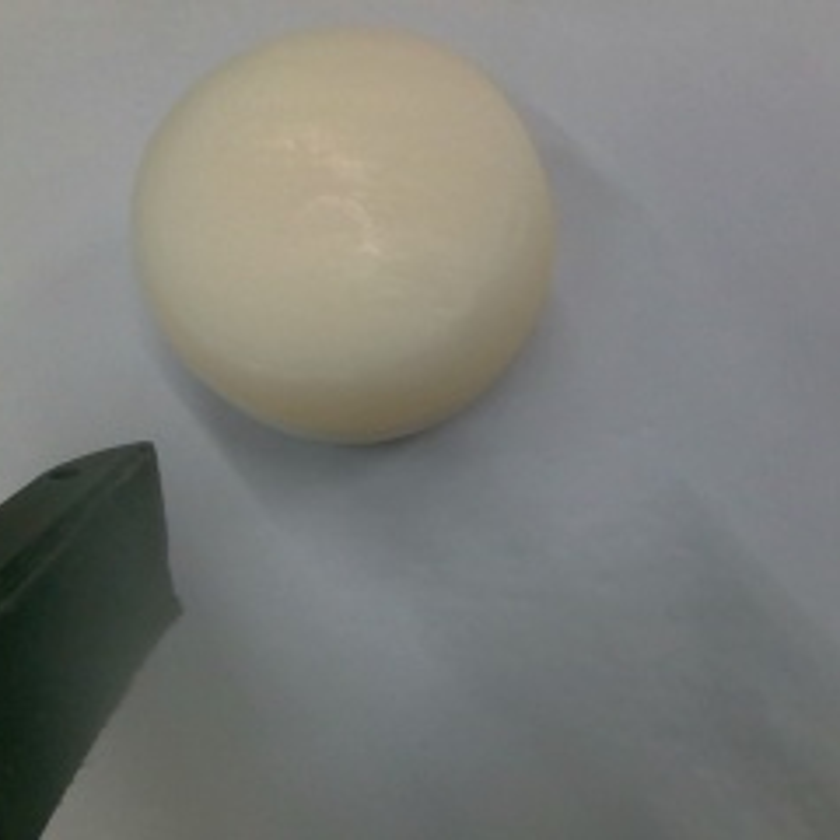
Does the white ball located at x=344, y=201 have a width larger than 10 cm? (yes/no) no
Please report the distance between the lens and the white ball located at x=344, y=201. Depth: 11.2 cm.
